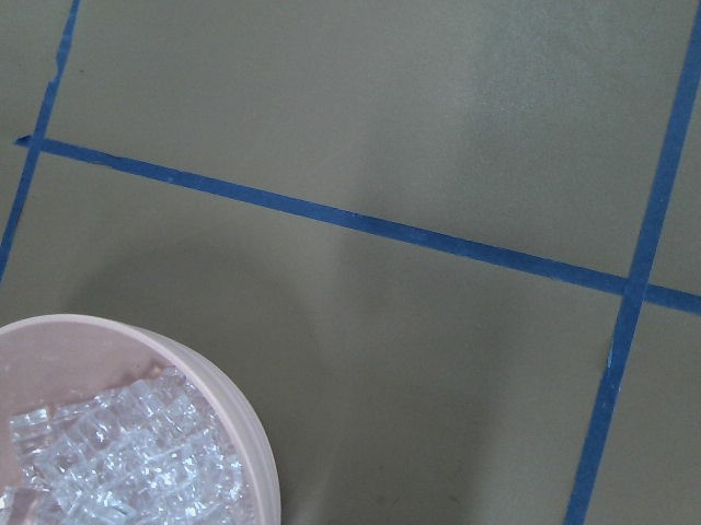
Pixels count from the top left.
Query: Quick one: depth of the point at [539, 482]? Round it.
Result: Close to 28 centimetres.
Query: Estimate how far from the lens the point at [272, 96] is. Round it.
Result: Close to 33 centimetres.
Query: Between the point at [405, 138] and the point at [10, 353], what's closest to the camera?
Result: Pretty sure it's the point at [10, 353].
Query: dist the point at [480, 283] to the point at [272, 96]? Round it.
Result: Roughly 18 centimetres in a straight line.
Query: If I'm looking through this camera, how far away is the point at [503, 465]? Round it.
Result: Its depth is about 28 centimetres.
Query: Looking at this photo, what's the depth of the point at [523, 292]? Round it.
Result: Roughly 29 centimetres.
Query: Need depth of the point at [480, 283] from the camera. Round it.
Result: It's about 29 centimetres away.
Query: What is the direct line distance between the point at [539, 482] and the point at [523, 292]? Round it.
Result: About 10 centimetres, straight-line.
